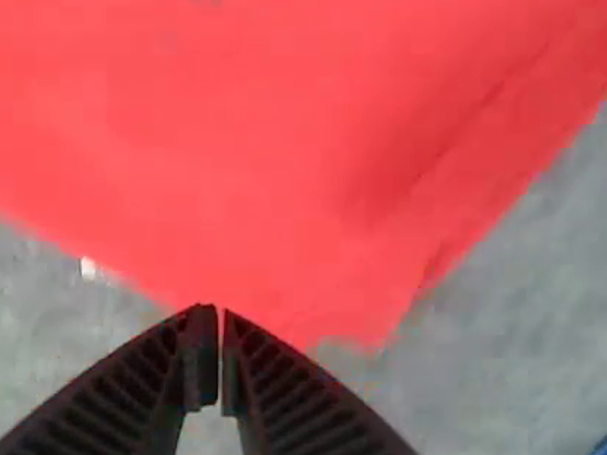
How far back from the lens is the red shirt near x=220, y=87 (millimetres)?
168 millimetres.
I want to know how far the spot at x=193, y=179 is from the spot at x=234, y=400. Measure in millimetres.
80 millimetres.
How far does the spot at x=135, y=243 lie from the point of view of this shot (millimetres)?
190 millimetres.
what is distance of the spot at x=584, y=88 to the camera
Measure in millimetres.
168 millimetres.
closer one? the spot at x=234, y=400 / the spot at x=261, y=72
The spot at x=234, y=400.
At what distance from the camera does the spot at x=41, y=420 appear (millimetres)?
92 millimetres.
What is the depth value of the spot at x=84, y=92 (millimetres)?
169 millimetres.
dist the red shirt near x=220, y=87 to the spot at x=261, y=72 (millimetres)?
11 millimetres.
